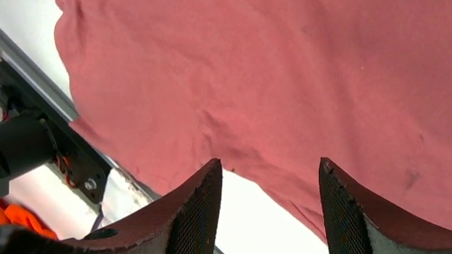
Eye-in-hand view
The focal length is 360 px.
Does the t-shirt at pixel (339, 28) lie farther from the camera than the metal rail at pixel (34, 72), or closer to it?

Closer

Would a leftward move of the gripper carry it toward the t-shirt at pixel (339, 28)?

No

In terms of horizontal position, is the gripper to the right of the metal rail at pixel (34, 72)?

Yes

